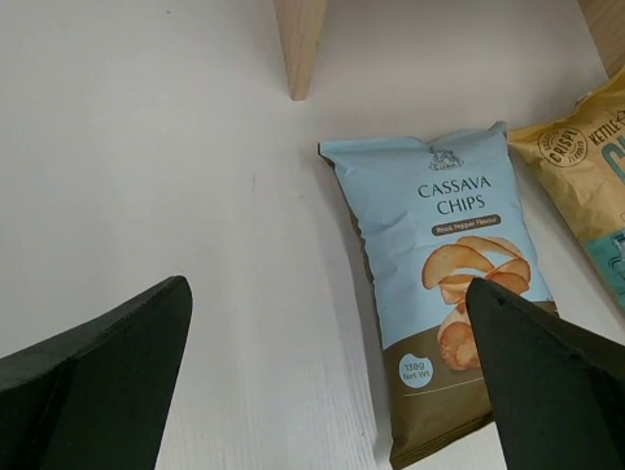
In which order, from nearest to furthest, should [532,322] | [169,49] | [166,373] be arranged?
[532,322] < [166,373] < [169,49]

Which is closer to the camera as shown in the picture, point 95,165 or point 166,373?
point 166,373

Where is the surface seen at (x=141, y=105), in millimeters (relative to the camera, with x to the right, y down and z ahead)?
(-163, -124, 490)

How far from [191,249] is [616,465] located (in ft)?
1.353

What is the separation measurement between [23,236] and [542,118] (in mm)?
531

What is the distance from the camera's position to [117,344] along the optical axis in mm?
100

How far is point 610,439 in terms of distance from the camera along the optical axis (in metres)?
0.073

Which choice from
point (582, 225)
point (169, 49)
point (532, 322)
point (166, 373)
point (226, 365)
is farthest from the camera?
point (169, 49)

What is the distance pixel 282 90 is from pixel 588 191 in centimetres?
31.1

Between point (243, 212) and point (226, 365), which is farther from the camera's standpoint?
point (243, 212)

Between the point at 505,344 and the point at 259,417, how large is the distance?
33.8 centimetres

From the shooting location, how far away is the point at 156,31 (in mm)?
517

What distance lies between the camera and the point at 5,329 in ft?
1.370

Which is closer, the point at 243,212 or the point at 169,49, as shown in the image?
the point at 243,212

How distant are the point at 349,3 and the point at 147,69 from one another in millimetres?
234

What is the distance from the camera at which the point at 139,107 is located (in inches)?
19.29

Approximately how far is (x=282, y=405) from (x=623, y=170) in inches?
14.62

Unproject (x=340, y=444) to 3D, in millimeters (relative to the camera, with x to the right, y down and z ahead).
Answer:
(23, 174, 421)

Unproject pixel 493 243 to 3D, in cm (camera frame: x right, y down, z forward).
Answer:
(14.8, 0.7, 40.6)

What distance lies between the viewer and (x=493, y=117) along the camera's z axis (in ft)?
1.771

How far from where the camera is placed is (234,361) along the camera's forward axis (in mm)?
431

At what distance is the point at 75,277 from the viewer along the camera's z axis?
1.430 ft

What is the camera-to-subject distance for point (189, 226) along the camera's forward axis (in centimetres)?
46.1
